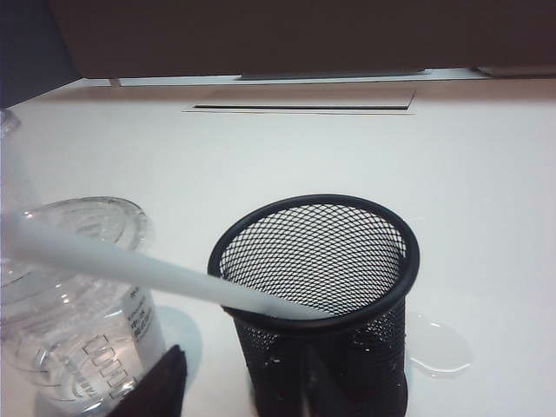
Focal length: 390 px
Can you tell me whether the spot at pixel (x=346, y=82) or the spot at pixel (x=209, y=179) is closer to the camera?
spot at pixel (x=209, y=179)

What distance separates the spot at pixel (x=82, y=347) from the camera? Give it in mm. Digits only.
177

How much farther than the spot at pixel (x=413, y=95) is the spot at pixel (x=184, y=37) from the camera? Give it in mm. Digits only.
172

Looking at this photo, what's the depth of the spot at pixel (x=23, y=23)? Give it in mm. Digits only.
907

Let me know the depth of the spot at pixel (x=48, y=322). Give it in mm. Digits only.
156

